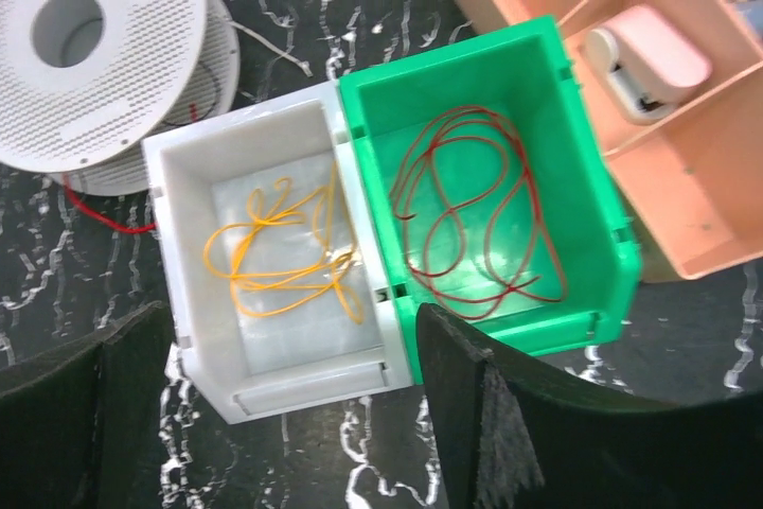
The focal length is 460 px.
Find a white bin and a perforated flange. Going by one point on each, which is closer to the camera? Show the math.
White bin: pixel (297, 360), depth ≈ 32.1 cm
Perforated flange: pixel (117, 177), depth ≈ 36.0 cm
Depths: 32.1 < 36.0
Answer: white bin
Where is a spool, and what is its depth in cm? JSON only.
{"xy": [66, 71], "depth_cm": 30.1}
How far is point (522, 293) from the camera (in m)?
0.296
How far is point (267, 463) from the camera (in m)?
0.320
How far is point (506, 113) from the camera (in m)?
0.311
